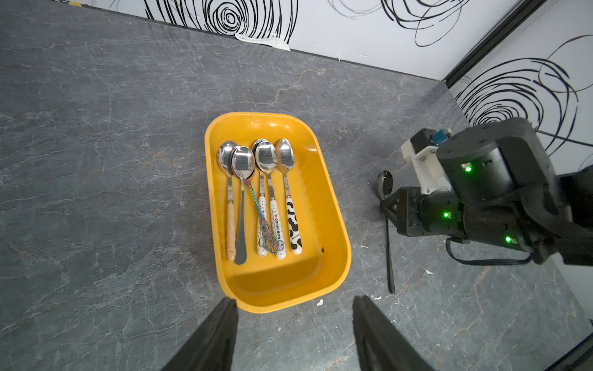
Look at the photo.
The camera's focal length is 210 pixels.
**Question:** Gripper aimed at the small steel spoon at (285, 151), within 1 cm? Yes or no?
**Answer:** no

**Question:** How far ahead along the tool axis is the small steel spoon at (285, 151) from the TCP? Reply in plain English.
**Answer:** Still 27.7 cm.

